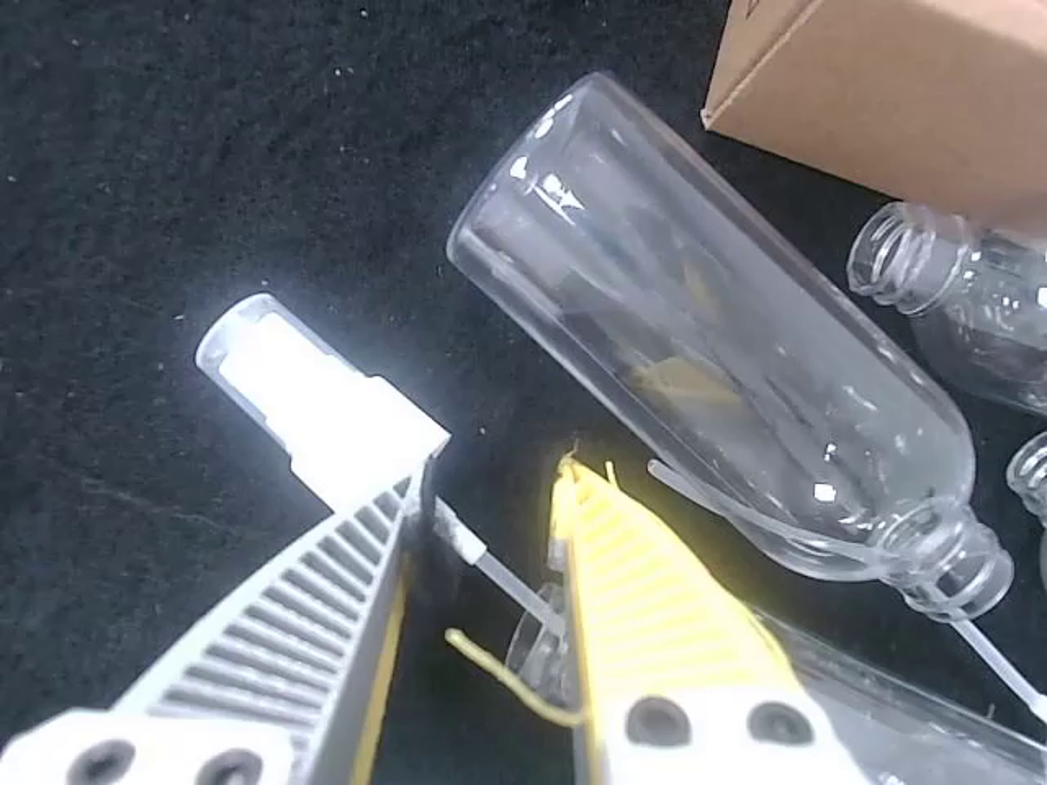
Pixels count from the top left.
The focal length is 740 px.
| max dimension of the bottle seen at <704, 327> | 111 mm. |
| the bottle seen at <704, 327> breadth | 48 mm. |
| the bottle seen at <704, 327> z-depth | 123 mm. |
